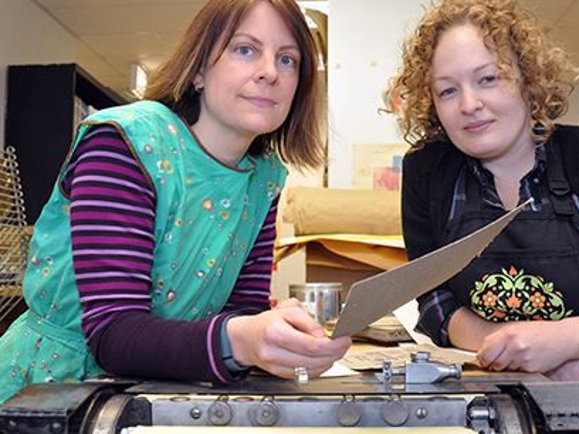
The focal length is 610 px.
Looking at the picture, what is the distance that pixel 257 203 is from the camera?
111 cm

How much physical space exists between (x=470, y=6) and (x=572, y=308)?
1.95ft

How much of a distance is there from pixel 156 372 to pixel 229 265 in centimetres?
32

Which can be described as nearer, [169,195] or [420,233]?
[169,195]

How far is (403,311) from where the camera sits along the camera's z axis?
4.83 feet

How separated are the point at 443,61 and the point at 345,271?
2.83 ft

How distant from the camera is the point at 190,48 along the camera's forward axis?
3.37 feet

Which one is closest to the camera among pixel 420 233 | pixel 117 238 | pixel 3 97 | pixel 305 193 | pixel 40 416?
pixel 40 416

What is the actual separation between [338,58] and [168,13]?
2.10 metres

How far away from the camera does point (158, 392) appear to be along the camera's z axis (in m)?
0.67

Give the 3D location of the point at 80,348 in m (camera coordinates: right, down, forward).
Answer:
(-0.32, 0.20, 0.95)

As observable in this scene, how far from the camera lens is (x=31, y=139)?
14.2ft

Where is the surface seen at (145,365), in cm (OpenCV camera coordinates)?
(-17, 18, 75)

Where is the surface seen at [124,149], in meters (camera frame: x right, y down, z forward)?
(-0.23, -0.09, 0.89)

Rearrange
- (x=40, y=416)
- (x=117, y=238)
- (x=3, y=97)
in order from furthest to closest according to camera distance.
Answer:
(x=3, y=97) > (x=117, y=238) > (x=40, y=416)

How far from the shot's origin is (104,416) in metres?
0.61

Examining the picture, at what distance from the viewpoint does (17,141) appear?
4.36 metres

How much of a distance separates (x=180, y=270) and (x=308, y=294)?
647 mm

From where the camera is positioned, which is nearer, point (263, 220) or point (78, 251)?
point (78, 251)

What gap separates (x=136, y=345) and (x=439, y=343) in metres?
0.64

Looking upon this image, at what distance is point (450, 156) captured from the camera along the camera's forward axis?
3.99 ft

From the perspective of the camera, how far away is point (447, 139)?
126cm

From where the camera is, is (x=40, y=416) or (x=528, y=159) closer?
(x=40, y=416)
